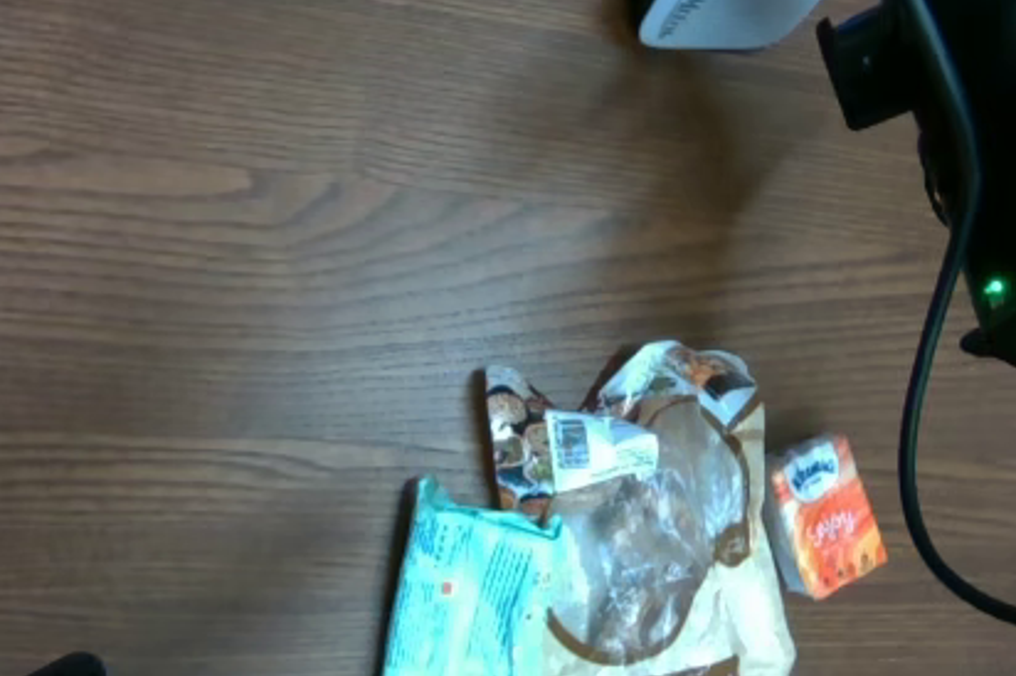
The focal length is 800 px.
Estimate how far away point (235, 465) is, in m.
0.359
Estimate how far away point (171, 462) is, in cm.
35.2
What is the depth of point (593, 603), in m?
0.386
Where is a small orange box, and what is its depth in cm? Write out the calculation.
Pixel: (827, 541)
Edge pixels: (794, 448), (840, 586)
Span in pixels = √((840 - 794)² + (586 - 448)²) = 145 px
True span ≈ 7.7 cm
Depth = focal length × true span / span in pixels = 800 × 7.7 / 145 = 42.5 cm
